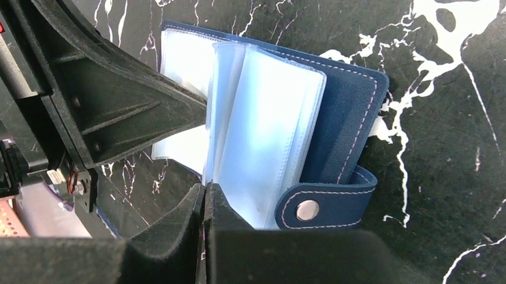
Operator: Are my finger tips less than 3.2 cm off from the dark navy card holder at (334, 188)? Write 1 for yes and 0 for no.
Robot: 0
